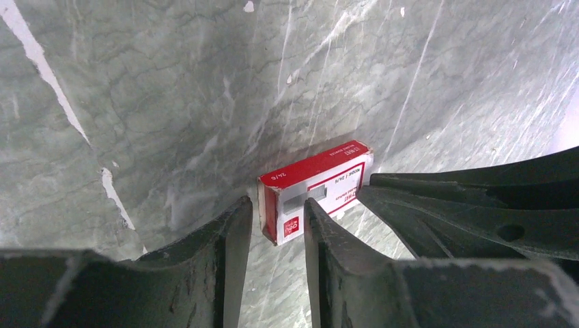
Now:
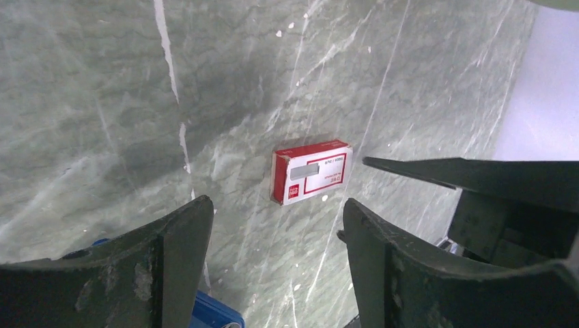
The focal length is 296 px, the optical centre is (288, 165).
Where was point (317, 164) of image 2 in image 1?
[324, 186]
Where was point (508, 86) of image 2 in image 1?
out of view
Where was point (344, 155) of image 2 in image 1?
[362, 165]
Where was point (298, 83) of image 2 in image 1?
[289, 79]
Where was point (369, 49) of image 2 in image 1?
[402, 11]
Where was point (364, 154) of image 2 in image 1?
[394, 155]
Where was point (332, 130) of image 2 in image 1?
[349, 132]
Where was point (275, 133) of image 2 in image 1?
[261, 154]
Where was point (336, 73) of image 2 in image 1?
[351, 55]
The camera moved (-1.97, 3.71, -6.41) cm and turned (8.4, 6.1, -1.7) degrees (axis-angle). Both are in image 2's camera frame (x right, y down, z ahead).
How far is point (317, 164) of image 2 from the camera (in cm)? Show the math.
In image 1: (324, 186)
Lens distortion: small
Without the rotation = (324, 186) rotated by (-8.4, -6.1, 1.7) degrees = (291, 231)
Shift in y = 231 - 164 = 67 px
Pixels from centre = 231 - 165 = 66 px
Depth = (focal length * move down - pixels from centre * move ahead) / shift = (296 * 3.71 - 66 * (-6.41)) / 67 = (1098.16 - (-423.06)) / 67 = 1521.22 / 67 = 22.7 cm
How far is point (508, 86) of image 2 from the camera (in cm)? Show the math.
In image 1: out of view, so can't triangulate
Depth by eye ≈ 50.2 cm
